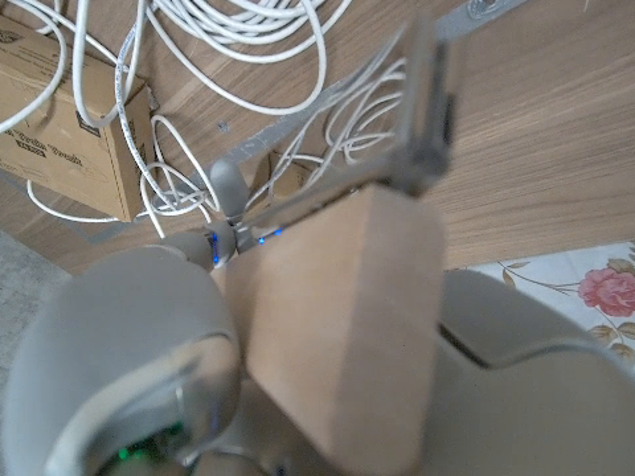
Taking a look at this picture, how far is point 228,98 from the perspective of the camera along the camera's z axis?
0.928 ft

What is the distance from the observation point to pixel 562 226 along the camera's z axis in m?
0.35

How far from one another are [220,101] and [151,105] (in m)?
0.08

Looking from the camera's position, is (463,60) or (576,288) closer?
(463,60)

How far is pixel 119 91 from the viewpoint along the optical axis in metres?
0.25

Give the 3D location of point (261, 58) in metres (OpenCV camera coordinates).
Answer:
(-0.051, -0.144, 0.257)

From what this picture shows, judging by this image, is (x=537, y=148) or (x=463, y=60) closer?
(x=463, y=60)

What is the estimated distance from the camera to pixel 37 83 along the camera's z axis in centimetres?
22.4

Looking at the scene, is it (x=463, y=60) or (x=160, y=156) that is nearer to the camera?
(x=463, y=60)

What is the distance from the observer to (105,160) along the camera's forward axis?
27.4 cm

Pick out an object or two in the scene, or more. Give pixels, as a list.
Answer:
- wooden stick [348,331]

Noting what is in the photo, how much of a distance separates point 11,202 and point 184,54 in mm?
511

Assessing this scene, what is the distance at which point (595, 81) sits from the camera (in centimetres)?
25.3

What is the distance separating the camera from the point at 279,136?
1.010 ft

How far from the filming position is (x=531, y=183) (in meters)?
0.32

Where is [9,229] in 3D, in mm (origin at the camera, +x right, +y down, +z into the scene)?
(-669, -18, 545)

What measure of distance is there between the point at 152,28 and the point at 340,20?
167 millimetres

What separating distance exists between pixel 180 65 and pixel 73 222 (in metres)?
0.41
